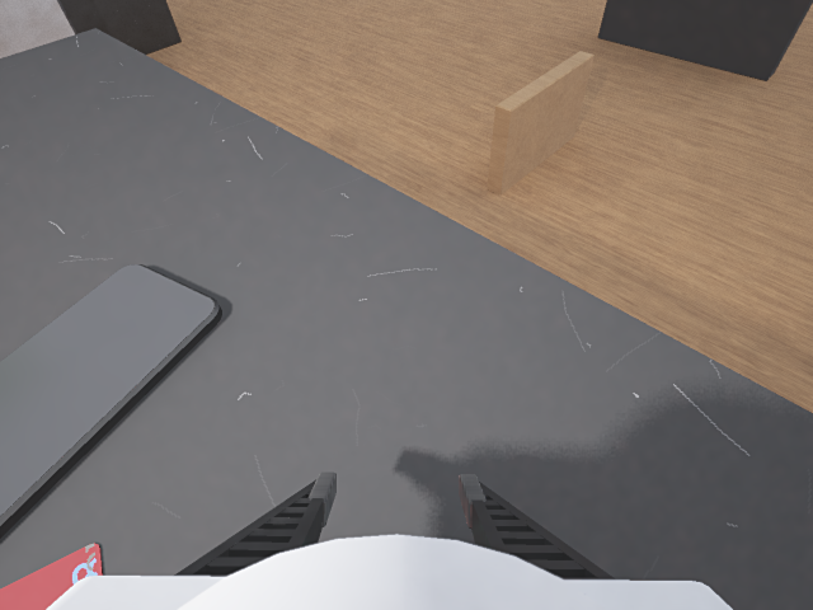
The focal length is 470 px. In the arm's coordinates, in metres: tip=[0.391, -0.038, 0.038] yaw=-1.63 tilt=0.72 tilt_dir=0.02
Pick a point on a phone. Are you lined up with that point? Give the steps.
Phone: pixel (89, 376)
Going straight down, the gripper lands at: (402, 512)
Offset right in the image ≈ -0.146 m
Offset up in the image ≈ 0.057 m
Image right, in the arm's axes = (cos(yaw), sin(yaw)) = (cos(-1.63), sin(-1.63)) = (-0.059, -0.998)
Image up, in the arm's axes = (-sin(yaw), cos(yaw)) = (0.998, -0.059)
Move = offset right * image right + offset up * image up = -0.146 * (-0.059, -0.998) + 0.057 * (0.998, -0.059) = (0.066, 0.142) m
Goal = tip + move = (0.391, -0.038) + (0.066, 0.142) = (0.457, 0.104) m
Distance to move = sqrt(0.066^2 + 0.142^2) = 0.157 m
Lined up (within 0.02 m)? 0.157 >= 0.02, so no
